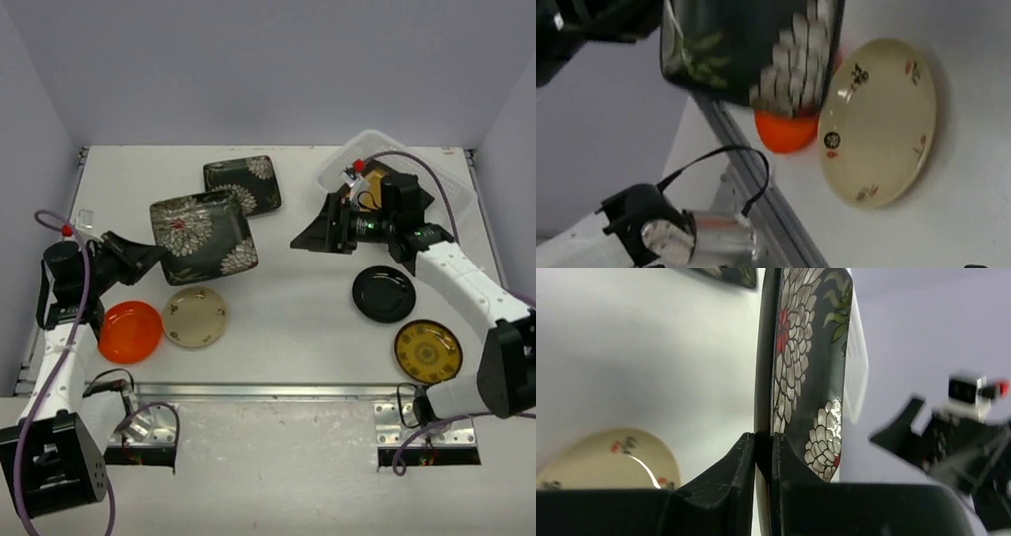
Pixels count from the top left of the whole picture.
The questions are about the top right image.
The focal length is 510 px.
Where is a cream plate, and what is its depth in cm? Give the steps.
Position in the image: (885, 122)
Edges: (848, 202), (910, 46)
Apparent size = √((910 − 848)² + (202 − 46)²) = 168 px
True size ≈ 14.6 cm
Distance from the camera = focal length × true size ÷ apparent size = 510 × 14.6 ÷ 168 = 44.3 cm
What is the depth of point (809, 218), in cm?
53.4
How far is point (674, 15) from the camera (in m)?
0.309
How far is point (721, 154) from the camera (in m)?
0.699
